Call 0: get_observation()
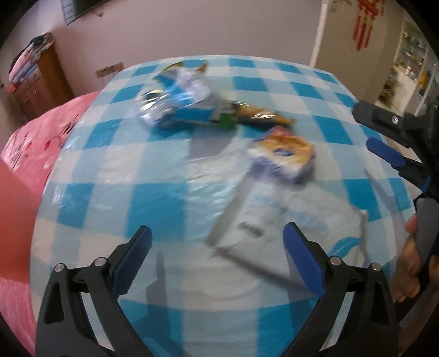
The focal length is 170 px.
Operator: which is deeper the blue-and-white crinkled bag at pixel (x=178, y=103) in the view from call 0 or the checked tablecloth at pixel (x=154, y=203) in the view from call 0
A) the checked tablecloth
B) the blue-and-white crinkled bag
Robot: B
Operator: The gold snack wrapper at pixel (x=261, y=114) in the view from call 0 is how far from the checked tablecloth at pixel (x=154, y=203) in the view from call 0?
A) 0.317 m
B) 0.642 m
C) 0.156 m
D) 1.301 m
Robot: C
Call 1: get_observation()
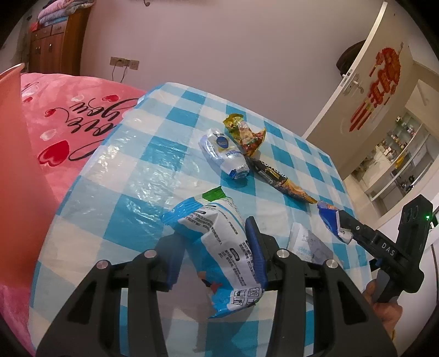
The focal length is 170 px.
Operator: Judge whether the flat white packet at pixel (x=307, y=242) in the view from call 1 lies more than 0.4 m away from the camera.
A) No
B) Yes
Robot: A
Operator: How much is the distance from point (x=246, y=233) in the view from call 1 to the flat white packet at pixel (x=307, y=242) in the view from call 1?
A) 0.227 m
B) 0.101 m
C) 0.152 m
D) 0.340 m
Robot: C
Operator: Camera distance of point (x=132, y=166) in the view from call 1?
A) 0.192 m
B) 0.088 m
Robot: A
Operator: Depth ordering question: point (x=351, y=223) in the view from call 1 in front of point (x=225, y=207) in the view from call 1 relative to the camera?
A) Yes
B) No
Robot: B
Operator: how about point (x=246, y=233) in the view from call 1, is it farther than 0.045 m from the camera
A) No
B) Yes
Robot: B
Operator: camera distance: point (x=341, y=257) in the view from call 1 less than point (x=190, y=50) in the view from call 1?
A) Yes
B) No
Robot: A
